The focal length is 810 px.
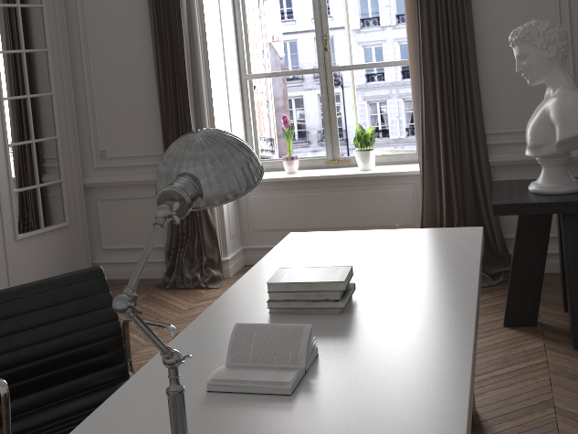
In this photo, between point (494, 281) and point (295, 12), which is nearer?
point (494, 281)

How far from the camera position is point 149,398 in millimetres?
2113

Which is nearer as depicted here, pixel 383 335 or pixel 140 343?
pixel 383 335

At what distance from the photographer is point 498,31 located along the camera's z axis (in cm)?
538

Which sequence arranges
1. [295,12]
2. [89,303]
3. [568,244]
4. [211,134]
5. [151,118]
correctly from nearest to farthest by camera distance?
1. [211,134]
2. [89,303]
3. [568,244]
4. [151,118]
5. [295,12]

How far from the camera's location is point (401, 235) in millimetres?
3690

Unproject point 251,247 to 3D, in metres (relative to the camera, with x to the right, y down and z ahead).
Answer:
(-0.30, 0.23, 6.48)

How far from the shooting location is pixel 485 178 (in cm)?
549

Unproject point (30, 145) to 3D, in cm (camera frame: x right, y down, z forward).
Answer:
(-190, -52, 583)

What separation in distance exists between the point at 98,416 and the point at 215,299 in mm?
3629

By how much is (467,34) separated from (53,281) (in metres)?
3.58

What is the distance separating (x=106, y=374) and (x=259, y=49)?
691cm

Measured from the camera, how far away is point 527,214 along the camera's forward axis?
4.17 m

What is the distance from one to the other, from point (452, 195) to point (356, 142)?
96 cm

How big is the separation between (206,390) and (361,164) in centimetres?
425

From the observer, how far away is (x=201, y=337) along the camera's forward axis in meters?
2.54

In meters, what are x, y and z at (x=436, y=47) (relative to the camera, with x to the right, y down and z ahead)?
(1.00, -1.14, 5.41)

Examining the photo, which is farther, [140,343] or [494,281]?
[494,281]

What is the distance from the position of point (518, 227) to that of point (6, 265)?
3.46 meters

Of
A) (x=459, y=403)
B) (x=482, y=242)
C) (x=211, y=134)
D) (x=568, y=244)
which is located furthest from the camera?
(x=568, y=244)

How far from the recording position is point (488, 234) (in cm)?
555

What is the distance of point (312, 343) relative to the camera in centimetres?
227

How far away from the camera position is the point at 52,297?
2700 mm
